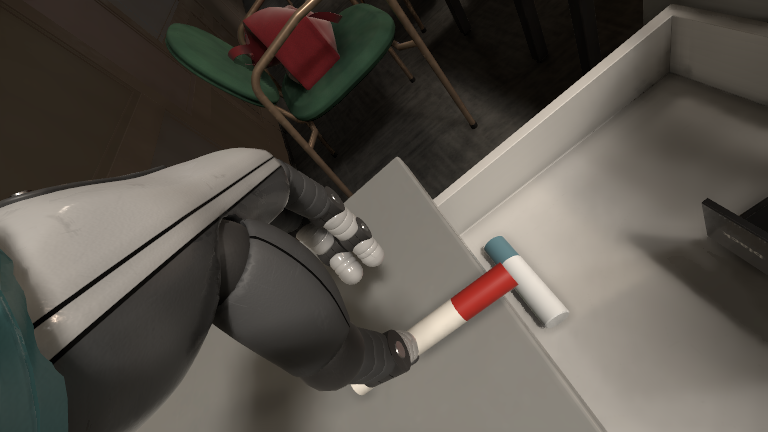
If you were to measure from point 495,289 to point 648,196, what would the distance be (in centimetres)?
21.1

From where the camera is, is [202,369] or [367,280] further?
[202,369]

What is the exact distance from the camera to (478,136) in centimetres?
118.0

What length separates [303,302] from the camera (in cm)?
8.6

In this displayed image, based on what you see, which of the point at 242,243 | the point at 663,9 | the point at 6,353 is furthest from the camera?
the point at 663,9

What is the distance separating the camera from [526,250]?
35.0cm

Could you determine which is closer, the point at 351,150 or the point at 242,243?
the point at 242,243

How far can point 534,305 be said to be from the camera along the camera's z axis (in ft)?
0.99

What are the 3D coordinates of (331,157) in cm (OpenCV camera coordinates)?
(-26.4, -29.4, 167.3)

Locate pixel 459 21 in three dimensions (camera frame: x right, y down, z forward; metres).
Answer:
(0.325, -0.838, 1.434)

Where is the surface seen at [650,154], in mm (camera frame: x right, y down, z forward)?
(259, -60, 324)

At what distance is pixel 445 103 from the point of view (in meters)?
1.36

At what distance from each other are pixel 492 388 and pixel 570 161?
0.27 m

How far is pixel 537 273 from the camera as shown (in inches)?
13.13

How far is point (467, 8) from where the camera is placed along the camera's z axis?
158.7cm

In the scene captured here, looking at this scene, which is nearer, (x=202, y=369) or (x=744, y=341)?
(x=744, y=341)

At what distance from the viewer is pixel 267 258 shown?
8.1 centimetres

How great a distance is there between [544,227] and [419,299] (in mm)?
179

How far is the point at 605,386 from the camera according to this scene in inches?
10.42

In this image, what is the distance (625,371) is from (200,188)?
323 mm

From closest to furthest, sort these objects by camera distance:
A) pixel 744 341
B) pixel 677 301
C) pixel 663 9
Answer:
pixel 744 341 < pixel 677 301 < pixel 663 9

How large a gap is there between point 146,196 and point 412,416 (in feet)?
0.70

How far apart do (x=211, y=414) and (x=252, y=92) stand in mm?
813
